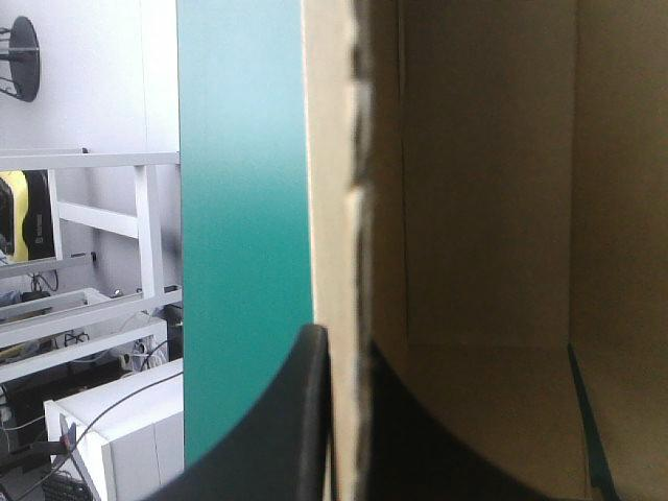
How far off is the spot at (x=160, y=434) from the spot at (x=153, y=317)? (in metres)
0.69 metres
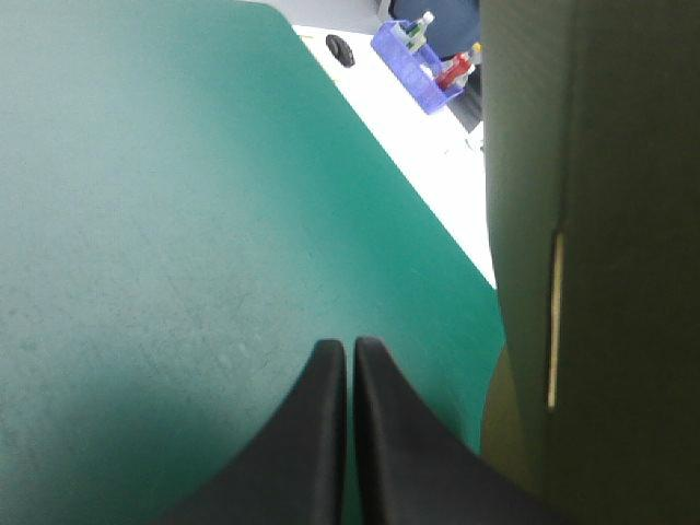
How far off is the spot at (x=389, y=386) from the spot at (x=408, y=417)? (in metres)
0.01 metres
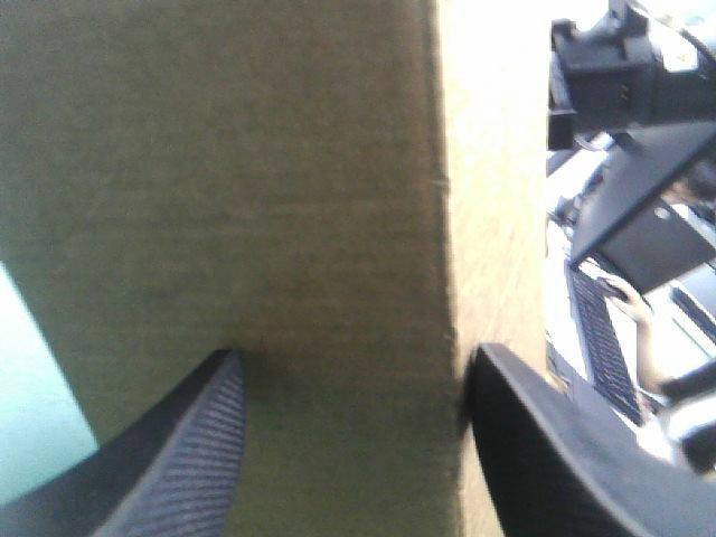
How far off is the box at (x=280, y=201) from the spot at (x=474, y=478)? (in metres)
0.08 metres
